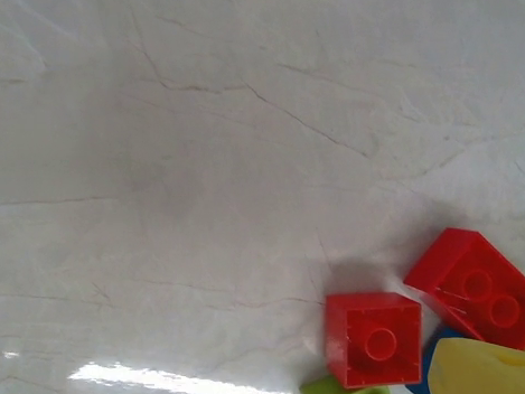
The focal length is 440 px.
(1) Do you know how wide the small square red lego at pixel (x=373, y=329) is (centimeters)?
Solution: Around 3.6 centimeters
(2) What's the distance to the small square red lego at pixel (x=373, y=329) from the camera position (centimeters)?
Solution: Around 16.9 centimeters
